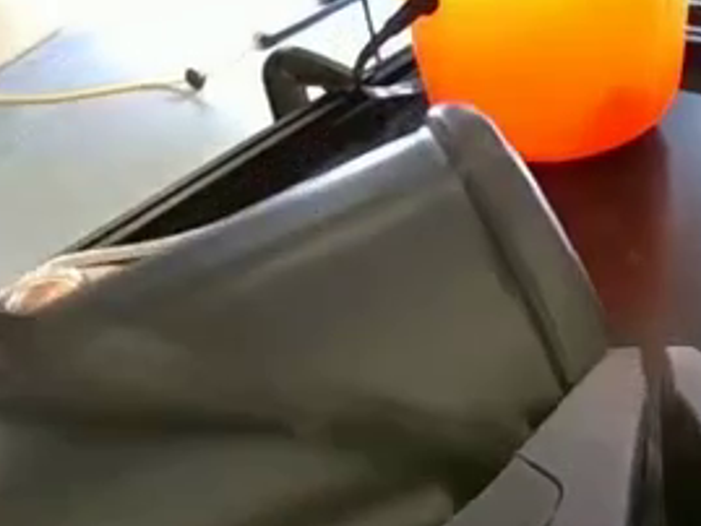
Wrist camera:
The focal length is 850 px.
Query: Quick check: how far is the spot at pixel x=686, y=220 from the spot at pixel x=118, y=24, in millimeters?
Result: 3178 mm.
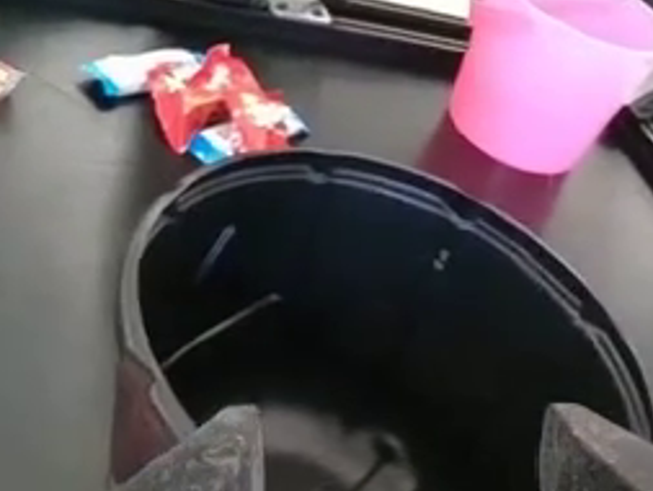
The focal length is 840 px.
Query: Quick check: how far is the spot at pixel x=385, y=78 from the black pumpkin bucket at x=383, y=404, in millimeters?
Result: 374 mm.
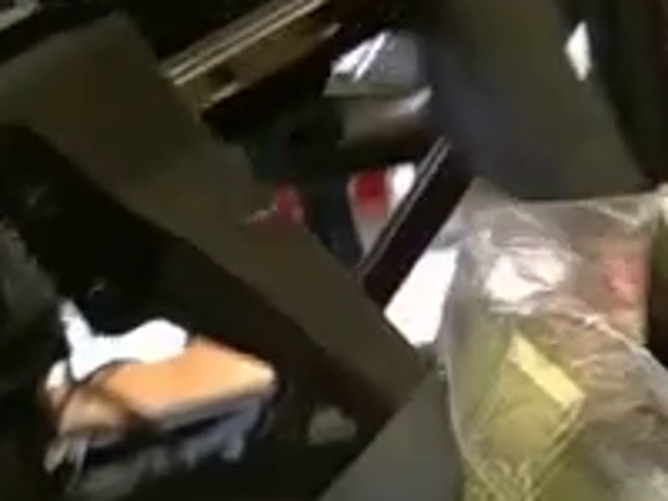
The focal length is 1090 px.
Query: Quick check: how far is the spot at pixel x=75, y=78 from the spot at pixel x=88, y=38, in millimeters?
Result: 6 mm.
